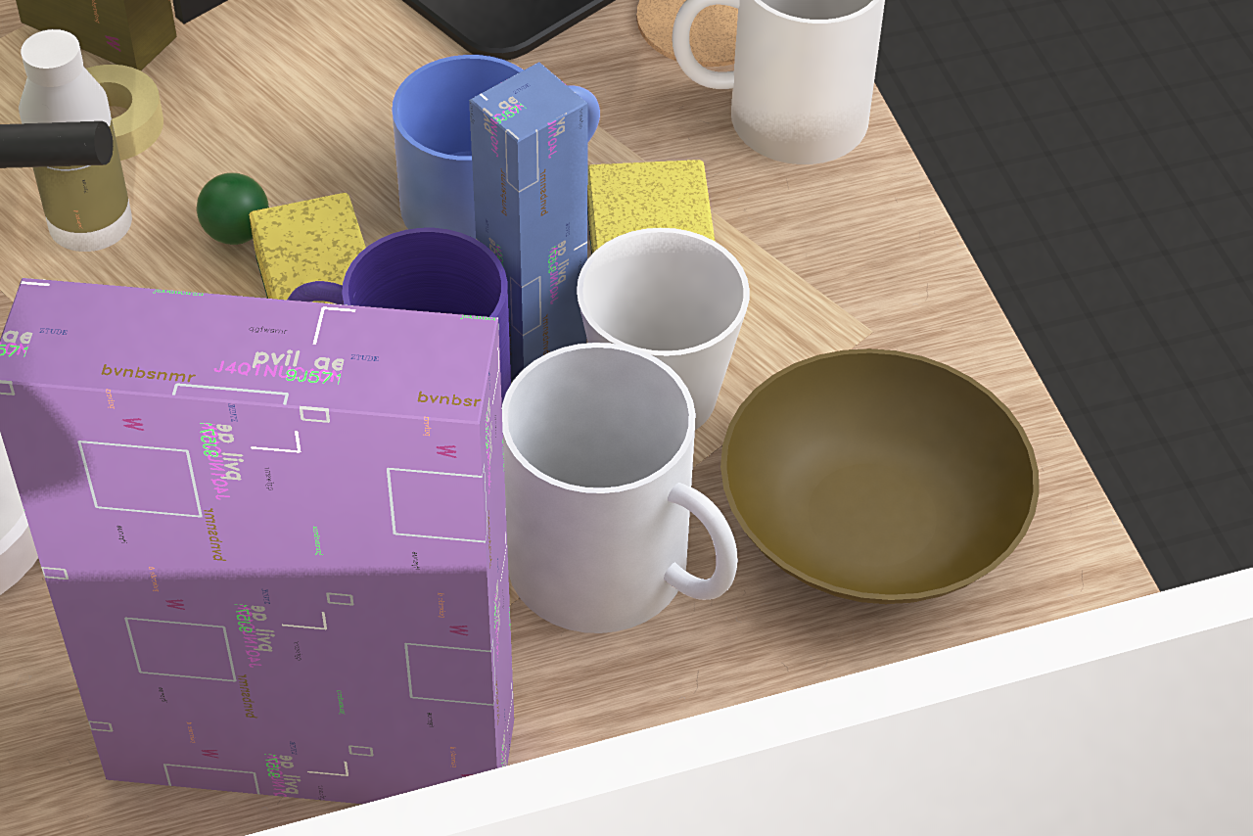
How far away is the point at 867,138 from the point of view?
4.499 feet

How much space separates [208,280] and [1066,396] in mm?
1252

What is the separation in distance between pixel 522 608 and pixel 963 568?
21.9 cm

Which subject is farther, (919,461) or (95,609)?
(919,461)

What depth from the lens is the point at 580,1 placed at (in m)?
1.428

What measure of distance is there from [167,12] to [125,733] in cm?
51.6

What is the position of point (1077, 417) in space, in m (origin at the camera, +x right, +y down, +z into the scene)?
(0.449, 0.000, 2.329)

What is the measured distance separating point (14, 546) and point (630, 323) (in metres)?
0.337

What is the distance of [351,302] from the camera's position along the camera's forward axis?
3.838ft

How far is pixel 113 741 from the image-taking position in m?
1.063

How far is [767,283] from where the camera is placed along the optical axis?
4.254 feet

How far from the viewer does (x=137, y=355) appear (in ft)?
2.873

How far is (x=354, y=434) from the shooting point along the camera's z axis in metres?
0.870

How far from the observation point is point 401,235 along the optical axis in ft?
3.864

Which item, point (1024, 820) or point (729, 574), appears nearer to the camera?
point (1024, 820)

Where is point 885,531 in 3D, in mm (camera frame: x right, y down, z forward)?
(131, 57, 1185)

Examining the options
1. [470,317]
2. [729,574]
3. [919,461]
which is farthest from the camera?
[919,461]
